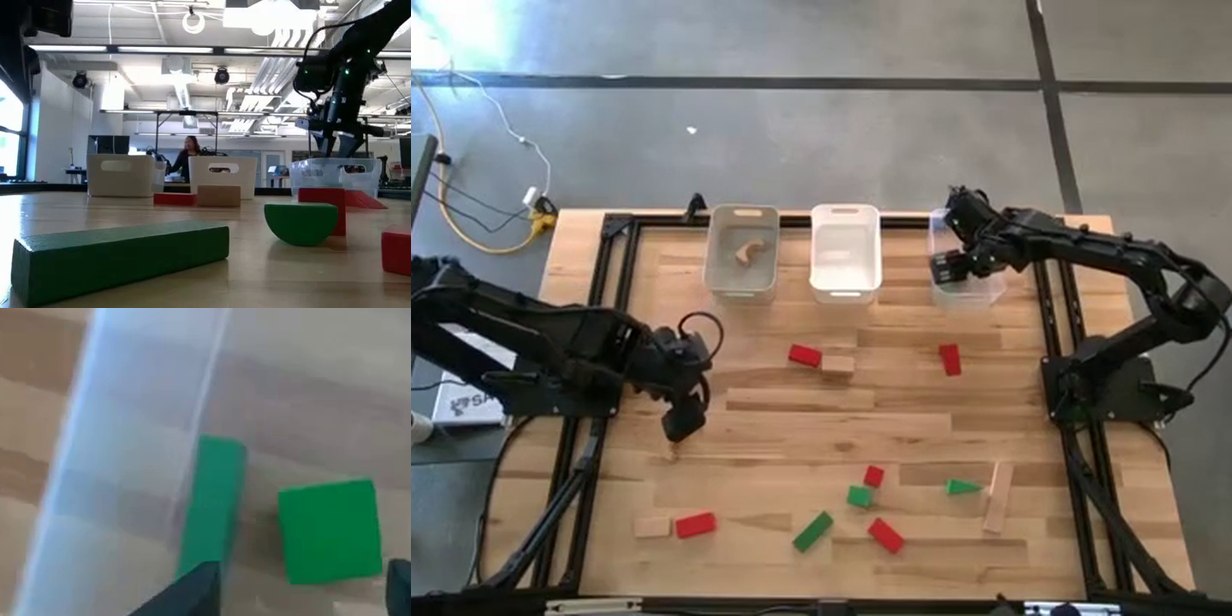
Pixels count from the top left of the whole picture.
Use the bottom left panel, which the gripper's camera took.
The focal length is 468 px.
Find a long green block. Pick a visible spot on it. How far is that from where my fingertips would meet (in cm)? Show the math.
Where the fingertips would meet: at (310, 579), depth ≈ 10.9 cm
Long green block: at (213, 513), depth ≈ 15.5 cm
Ahead = object depth - fingertip depth = 15.5 - 10.9 = 4.6 cm
Right of the fingertips ≈ -2.8 cm
Down from the fingertips ≈ -1.4 cm
Straight-line distance = √(ahead² + right² + down²) = √(4.6² + (-2.8)² + (-1.4)²) = 5.6 cm
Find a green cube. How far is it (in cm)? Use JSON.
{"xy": [331, 531], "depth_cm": 14.6}
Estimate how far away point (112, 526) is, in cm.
18.4
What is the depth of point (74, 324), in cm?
18.3
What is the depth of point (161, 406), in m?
0.18
